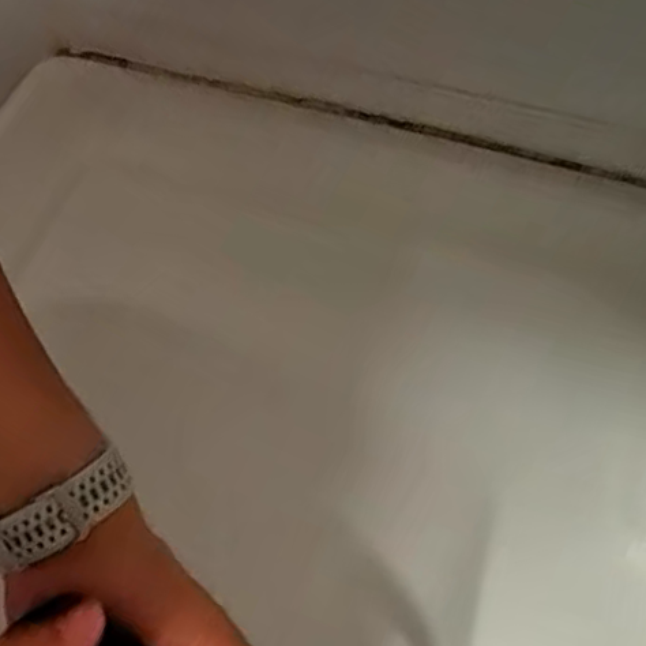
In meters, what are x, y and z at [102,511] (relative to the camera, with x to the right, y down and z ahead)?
(-0.093, 0.079, 0.319)

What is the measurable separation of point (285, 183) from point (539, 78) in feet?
0.506

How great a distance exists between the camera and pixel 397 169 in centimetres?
45.4

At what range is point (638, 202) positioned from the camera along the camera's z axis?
0.455 m

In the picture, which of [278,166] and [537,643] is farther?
[278,166]

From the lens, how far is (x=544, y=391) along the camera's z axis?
0.415 m

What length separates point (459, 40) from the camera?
0.396 meters

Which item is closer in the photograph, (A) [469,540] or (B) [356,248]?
(A) [469,540]

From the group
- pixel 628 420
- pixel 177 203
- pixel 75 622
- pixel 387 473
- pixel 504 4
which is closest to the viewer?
pixel 75 622

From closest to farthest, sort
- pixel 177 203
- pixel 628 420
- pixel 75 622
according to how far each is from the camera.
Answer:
pixel 75 622, pixel 628 420, pixel 177 203

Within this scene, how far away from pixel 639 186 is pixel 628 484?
0.174 meters

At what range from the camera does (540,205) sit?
0.460m

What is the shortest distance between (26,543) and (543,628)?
0.243 metres

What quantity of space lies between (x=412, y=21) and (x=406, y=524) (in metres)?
0.266

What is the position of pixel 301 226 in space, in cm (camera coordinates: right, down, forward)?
(-1.3, -5.9, 46.8)

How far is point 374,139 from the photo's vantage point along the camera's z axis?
0.454 m

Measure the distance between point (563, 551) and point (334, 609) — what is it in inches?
5.20

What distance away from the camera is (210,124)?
471 millimetres

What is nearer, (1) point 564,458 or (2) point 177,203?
(1) point 564,458

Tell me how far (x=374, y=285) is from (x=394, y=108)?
0.110 meters

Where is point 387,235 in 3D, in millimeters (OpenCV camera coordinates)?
(38, -52, 458)

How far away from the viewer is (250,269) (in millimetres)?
477

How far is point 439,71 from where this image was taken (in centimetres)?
42.7
